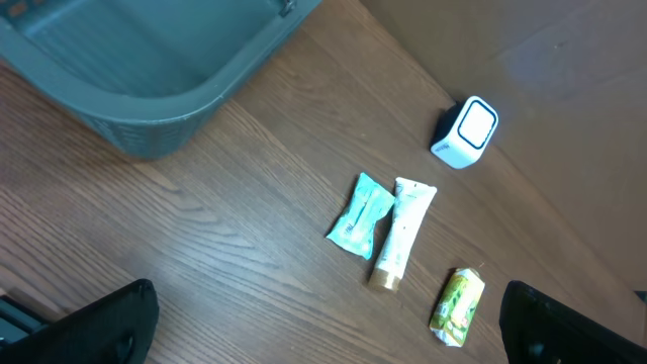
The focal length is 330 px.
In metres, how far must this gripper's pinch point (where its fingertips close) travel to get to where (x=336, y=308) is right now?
0.454

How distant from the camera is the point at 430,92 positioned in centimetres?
71.6

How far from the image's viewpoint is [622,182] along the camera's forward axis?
2.247 feet

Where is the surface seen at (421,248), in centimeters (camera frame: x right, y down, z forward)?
(17.9, 12.3, 61.8)

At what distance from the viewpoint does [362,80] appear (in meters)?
0.637

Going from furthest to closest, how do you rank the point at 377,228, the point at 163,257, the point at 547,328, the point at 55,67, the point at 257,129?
the point at 377,228 → the point at 257,129 → the point at 163,257 → the point at 55,67 → the point at 547,328

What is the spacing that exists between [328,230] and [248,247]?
0.435 ft

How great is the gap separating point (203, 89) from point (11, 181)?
281 mm

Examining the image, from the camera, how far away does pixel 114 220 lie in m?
0.413

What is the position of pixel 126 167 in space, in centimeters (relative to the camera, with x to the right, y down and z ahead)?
(-26.2, -2.1, 42.9)

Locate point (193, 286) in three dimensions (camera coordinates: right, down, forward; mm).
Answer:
(-177, 139, 438)

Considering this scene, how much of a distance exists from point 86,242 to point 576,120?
845mm

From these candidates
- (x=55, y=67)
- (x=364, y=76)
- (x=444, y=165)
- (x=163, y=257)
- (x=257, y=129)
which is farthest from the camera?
(x=444, y=165)

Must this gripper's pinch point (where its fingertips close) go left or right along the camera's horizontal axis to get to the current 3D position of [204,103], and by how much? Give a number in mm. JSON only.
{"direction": "left", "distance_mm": 107}

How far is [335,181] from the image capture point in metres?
0.563

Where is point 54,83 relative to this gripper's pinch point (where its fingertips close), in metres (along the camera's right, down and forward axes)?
(-0.205, -0.109, 0.150)

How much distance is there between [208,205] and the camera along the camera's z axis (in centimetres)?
46.5

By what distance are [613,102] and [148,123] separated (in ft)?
2.413

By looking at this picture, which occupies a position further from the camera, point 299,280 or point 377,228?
point 377,228

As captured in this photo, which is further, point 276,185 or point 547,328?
point 276,185

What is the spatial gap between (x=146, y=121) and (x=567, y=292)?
0.960 m

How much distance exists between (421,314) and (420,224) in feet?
0.532

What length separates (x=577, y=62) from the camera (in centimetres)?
56.3

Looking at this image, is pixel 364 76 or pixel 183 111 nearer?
pixel 183 111

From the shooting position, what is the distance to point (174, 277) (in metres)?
0.430

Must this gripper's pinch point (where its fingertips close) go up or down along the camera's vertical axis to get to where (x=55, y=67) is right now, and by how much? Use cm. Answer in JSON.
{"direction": "up", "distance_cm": 12.2}

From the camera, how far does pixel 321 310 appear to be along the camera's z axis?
50.7 centimetres
